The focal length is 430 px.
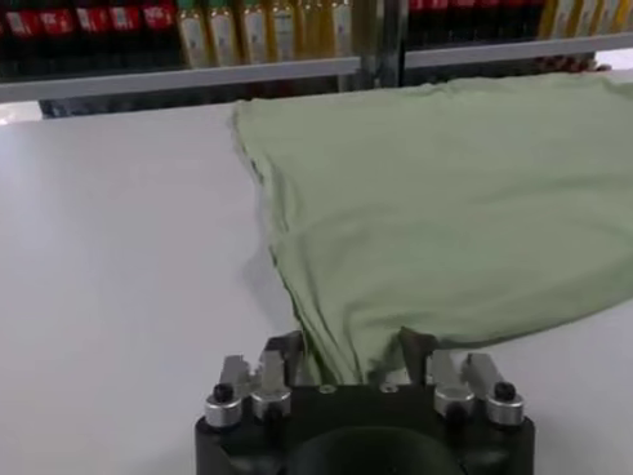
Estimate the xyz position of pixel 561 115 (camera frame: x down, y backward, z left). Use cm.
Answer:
(-14.7, -50.9, -29.7)

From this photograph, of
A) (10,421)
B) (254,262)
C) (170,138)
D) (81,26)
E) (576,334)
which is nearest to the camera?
(10,421)

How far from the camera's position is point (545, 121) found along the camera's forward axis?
497 millimetres

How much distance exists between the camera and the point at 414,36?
3.669 feet

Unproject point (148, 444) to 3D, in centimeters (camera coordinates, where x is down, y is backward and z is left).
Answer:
(9.6, -19.6, 7.8)

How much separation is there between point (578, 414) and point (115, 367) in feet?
0.784

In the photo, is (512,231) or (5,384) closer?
(5,384)

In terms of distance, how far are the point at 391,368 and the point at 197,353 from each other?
0.362 feet

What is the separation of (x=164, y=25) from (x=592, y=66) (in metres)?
1.349

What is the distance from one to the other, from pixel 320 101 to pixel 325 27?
584 mm

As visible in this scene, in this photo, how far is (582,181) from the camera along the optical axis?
369 mm

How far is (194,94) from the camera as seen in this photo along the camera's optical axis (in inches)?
48.50

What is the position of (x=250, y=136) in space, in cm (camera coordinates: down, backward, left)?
(-11.3, -47.8, 7.3)

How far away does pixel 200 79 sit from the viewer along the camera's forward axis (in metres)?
1.041

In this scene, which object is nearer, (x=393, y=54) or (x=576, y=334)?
(x=576, y=334)

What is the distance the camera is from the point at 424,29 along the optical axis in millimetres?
1113

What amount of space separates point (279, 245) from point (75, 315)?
0.446ft

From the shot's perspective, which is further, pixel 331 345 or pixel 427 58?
pixel 427 58

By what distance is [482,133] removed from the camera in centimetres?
47.0

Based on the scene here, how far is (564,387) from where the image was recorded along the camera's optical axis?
21.1cm

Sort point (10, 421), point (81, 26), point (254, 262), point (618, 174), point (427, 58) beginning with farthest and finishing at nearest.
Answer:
point (427, 58) → point (81, 26) → point (618, 174) → point (254, 262) → point (10, 421)

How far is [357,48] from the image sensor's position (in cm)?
107.5

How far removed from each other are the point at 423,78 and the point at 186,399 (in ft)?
4.341
